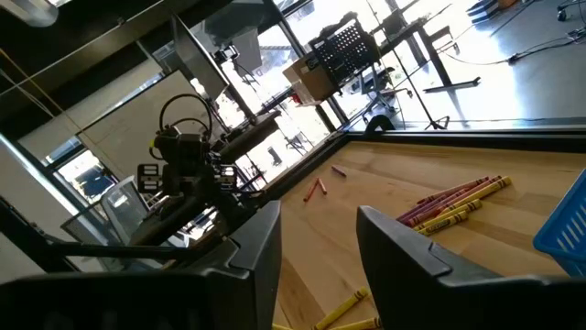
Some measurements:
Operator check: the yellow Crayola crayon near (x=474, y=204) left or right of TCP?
Right.

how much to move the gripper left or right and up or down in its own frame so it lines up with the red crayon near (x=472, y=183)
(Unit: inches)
Right 8.2 in; down 3.8 in.

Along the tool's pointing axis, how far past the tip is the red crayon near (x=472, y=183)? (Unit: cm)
24.6 cm.

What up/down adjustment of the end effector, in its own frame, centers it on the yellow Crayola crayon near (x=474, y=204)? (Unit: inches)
Down 4.2 in.

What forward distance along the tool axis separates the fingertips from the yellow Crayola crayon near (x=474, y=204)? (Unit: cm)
20.9 cm.

